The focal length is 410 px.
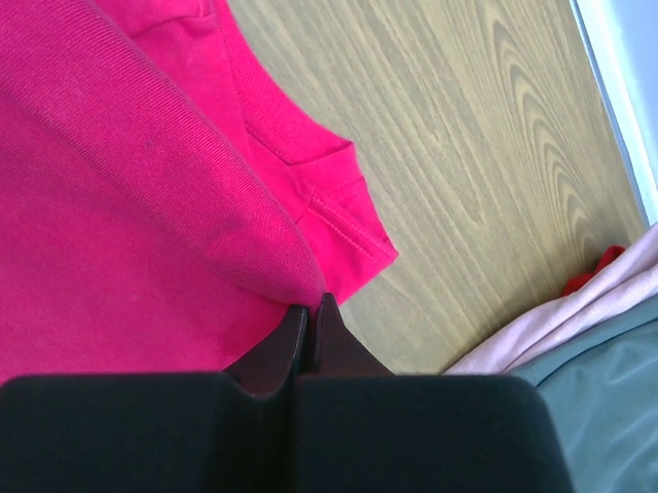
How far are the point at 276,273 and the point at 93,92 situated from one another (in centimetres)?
7.1

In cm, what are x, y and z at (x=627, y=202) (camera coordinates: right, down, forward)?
(24.3, -3.8, 32.7)

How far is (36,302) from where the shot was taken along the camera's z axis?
0.478ft

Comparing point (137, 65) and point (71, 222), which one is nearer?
point (137, 65)

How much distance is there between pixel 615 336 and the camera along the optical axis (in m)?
0.269

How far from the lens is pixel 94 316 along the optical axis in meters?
0.152

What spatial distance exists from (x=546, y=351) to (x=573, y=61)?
0.204 m

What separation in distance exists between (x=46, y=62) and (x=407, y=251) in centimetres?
20.6

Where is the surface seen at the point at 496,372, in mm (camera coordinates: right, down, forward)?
(112, 84, 273)

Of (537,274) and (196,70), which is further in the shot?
(537,274)

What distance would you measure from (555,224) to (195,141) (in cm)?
28.1

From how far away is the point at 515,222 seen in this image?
288 mm

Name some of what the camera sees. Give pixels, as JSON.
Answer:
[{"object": "t-shirt", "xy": [135, 205]}]

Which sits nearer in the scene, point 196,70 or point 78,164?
point 78,164

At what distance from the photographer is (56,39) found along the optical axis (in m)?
0.098

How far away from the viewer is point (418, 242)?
26.1 centimetres

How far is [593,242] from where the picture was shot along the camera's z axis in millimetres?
321

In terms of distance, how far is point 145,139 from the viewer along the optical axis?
0.110 meters
